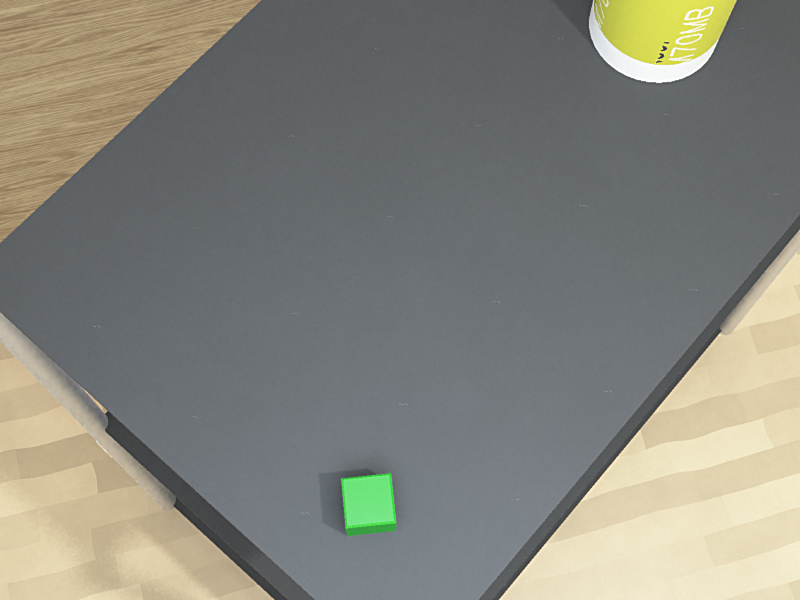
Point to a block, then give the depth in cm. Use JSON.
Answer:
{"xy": [368, 504], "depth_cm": 47.7}

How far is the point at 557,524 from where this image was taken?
99.7 centimetres

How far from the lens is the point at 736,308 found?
1.006 metres

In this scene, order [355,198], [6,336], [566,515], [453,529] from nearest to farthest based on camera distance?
[453,529], [355,198], [6,336], [566,515]

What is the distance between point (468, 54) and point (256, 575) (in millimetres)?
552

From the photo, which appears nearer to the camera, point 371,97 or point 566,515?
point 371,97

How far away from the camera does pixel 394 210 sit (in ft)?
1.781

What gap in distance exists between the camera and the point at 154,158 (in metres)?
0.551

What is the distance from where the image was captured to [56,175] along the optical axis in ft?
6.357

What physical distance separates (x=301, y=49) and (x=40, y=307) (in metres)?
0.169

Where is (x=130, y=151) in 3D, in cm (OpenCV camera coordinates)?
(-12.2, -6.7, 55.3)

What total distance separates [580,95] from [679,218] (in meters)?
0.074

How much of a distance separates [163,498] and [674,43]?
0.595 meters

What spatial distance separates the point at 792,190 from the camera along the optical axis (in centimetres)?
54.7

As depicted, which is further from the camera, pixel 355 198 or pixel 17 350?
pixel 17 350

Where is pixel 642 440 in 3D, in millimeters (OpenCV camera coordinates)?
(205, 119, 1028)

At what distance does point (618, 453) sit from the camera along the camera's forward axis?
1017 mm

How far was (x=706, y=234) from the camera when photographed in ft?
1.769
